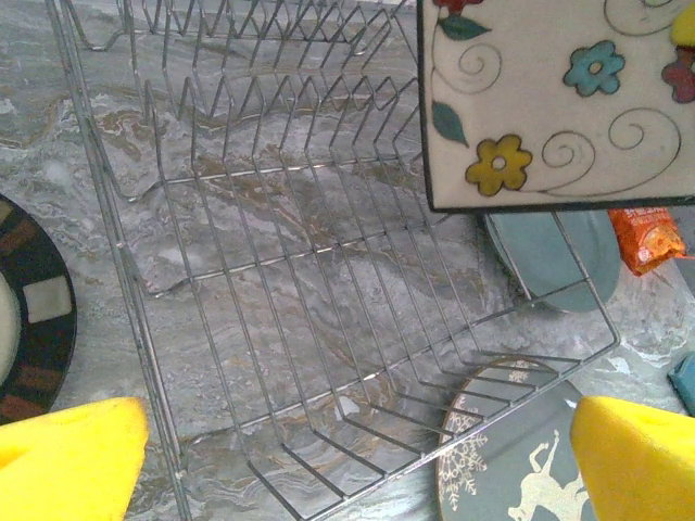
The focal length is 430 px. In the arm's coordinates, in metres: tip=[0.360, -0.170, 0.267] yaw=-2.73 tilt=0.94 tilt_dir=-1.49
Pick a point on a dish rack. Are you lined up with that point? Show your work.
Dish rack: pixel (329, 297)
Going straight down, the gripper lands at: (216, 441)
Error right in the picture ≈ 0.083 m
Error up in the picture ≈ 0.120 m
Picture right, in the arm's axes = (cos(yaw), sin(yaw)) = (cos(-2.73), sin(-2.73)) = (-0.916, -0.400)
Picture up, in the arm's axes = (-sin(yaw), cos(yaw)) = (0.400, -0.916)
Move = error right * picture right + error up * picture up = 0.083 * (-0.916, -0.400) + 0.120 * (0.400, -0.916) = (-0.028, -0.143) m
New position = tip + move = (0.360, -0.170) + (-0.028, -0.143) = (0.332, -0.313) m
Length of the move = sqrt((-0.028)^2 + (-0.143)^2) = 0.146 m
Lined up (within 0.02 m)? 0.146 >= 0.02, so no
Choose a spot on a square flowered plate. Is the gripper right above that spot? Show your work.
Square flowered plate: pixel (558, 102)
Going straight down, the gripper lands at: (216, 441)
Error right in the picture ≈ 0.180 m
Error up in the picture ≈ 0.216 m
Picture right, in the arm's axes = (cos(yaw), sin(yaw)) = (cos(-2.73), sin(-2.73)) = (-0.916, -0.400)
Picture up, in the arm's axes = (-sin(yaw), cos(yaw)) = (0.400, -0.916)
Move = error right * picture right + error up * picture up = 0.180 * (-0.916, -0.400) + 0.216 * (0.400, -0.916) = (-0.078, -0.270) m
New position = tip + move = (0.360, -0.170) + (-0.078, -0.270) = (0.282, -0.440) m
Length of the move = sqrt((-0.078)^2 + (-0.270)^2) = 0.281 m
Lined up (within 0.02 m)? 0.281 >= 0.02, so no
